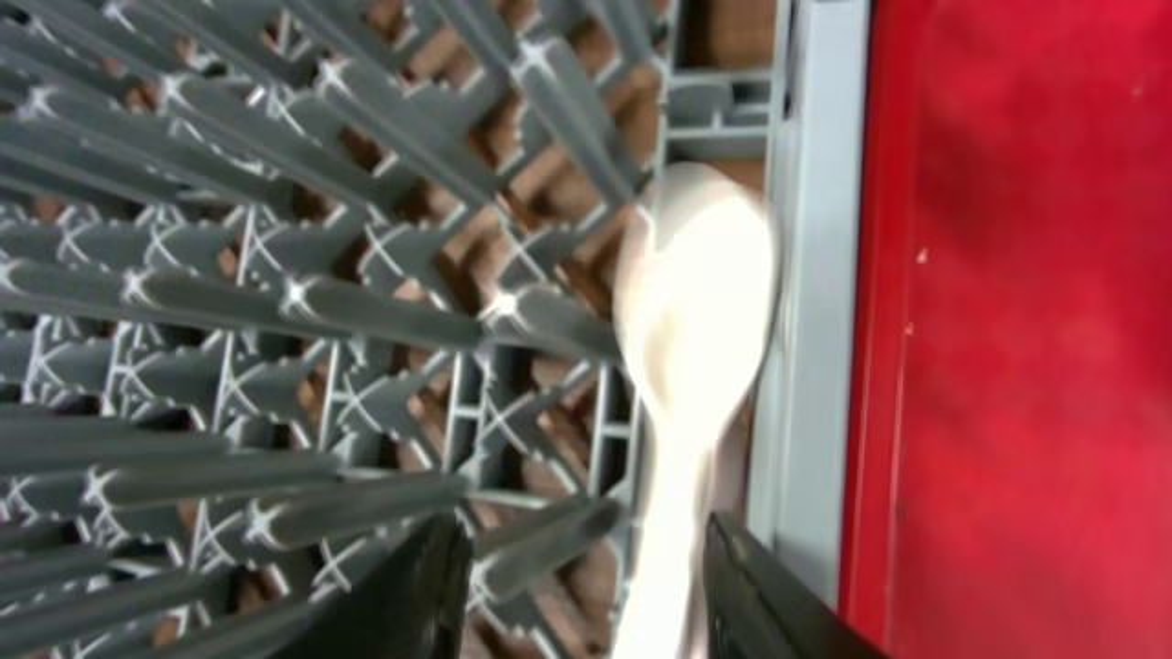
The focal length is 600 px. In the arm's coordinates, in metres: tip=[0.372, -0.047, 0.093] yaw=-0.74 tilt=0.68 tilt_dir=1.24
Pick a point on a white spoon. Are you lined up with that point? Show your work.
White spoon: pixel (698, 259)
Spot straight below the gripper: (675, 488)
Gap right in the picture: about 0.016 m
Gap up in the picture: about 0.054 m
Picture right, in the arm's axes = (cos(yaw), sin(yaw)) = (cos(-0.74), sin(-0.74)) = (0.738, -0.674)
Picture up, in the arm's axes = (-sin(yaw), cos(yaw)) = (0.674, 0.738)
Move = gap right * picture right + gap up * picture up = 0.016 * (0.738, -0.674) + 0.054 * (0.674, 0.738) = (0.048, 0.029) m
New position = tip + move = (0.372, -0.047) + (0.048, 0.029) = (0.420, -0.018) m
Length of the move = sqrt(0.048^2 + 0.029^2) = 0.056 m
Lined up (within 0.02 m)? 0.056 >= 0.02, so no
